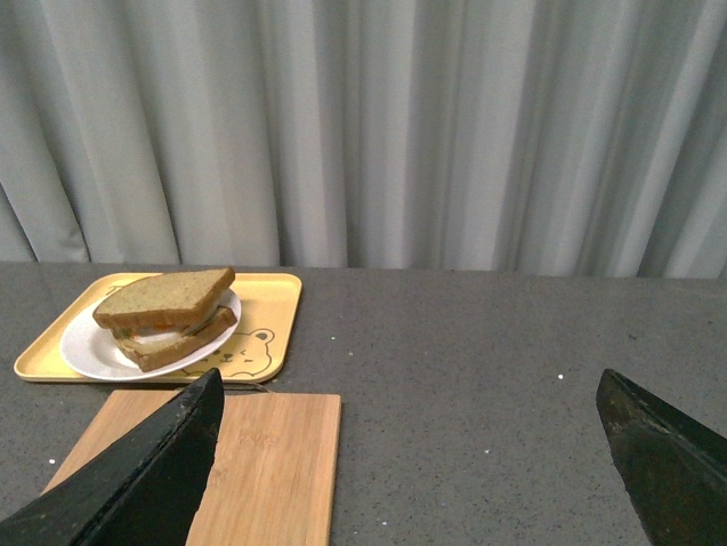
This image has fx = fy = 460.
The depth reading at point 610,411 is 0.095 metres.
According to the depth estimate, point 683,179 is 0.659 metres from the camera.
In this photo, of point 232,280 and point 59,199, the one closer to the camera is point 232,280.
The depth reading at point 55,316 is 0.619 metres.
